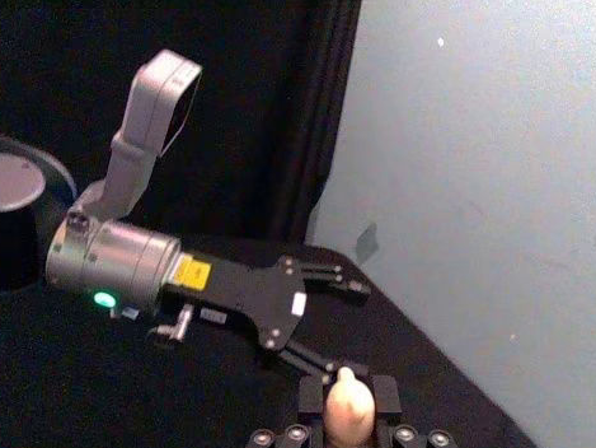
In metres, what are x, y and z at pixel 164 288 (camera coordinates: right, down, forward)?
(-0.089, 0.043, 0.340)

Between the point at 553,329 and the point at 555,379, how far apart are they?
4.9 centimetres

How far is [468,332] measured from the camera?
58.7cm

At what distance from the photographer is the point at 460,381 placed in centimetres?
55.6

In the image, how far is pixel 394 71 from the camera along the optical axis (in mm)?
792

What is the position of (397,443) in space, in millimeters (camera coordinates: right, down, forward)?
(27, 59, 132)

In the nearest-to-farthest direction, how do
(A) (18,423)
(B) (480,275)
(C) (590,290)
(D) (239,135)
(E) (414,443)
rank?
1. (E) (414,443)
2. (A) (18,423)
3. (C) (590,290)
4. (B) (480,275)
5. (D) (239,135)

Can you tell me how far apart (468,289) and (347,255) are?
1.033 feet

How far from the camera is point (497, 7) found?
1.937ft

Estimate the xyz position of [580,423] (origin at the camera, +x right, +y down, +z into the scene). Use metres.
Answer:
(0.259, 0.183, 0.440)

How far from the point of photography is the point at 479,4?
620 mm

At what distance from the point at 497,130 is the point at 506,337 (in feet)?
0.78

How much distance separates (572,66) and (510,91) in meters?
0.08

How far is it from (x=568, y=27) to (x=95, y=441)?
0.57m

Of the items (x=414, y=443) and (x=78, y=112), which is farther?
(x=78, y=112)

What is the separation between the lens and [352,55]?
93.4 cm

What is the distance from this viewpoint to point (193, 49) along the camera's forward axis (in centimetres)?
86.4

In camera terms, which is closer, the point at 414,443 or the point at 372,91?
the point at 414,443

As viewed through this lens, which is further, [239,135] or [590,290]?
[239,135]

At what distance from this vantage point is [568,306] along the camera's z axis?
46.5 cm

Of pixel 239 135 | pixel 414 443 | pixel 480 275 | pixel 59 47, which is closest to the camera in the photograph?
pixel 414 443

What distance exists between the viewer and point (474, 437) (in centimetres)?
46.3

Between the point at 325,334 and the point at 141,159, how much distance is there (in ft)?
1.25
